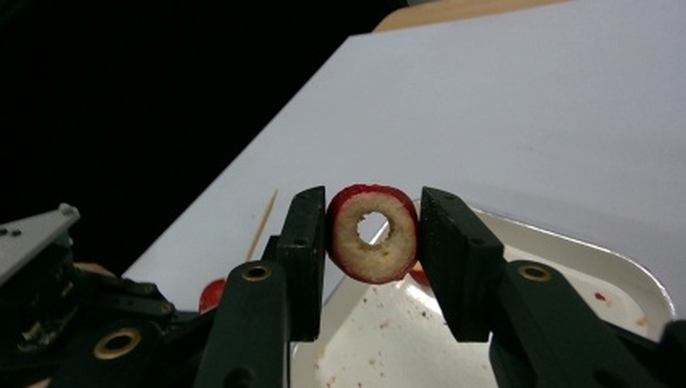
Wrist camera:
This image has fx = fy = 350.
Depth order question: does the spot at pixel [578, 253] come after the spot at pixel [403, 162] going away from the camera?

No.

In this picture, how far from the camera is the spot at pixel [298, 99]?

21.5 inches.

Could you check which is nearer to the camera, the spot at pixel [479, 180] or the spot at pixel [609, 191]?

The spot at pixel [609, 191].

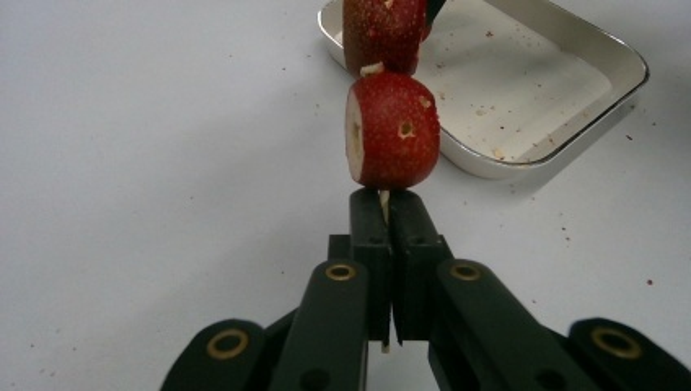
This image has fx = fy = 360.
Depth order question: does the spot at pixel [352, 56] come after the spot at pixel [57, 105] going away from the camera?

No.

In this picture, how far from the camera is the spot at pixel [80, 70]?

7.3 inches.

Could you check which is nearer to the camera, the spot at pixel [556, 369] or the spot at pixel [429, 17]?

The spot at pixel [556, 369].

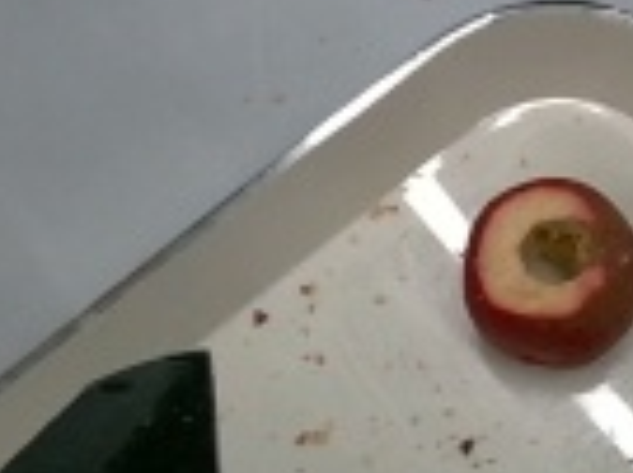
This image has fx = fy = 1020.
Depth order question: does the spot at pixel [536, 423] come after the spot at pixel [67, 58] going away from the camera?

No.

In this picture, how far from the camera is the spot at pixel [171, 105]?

8.1 inches.

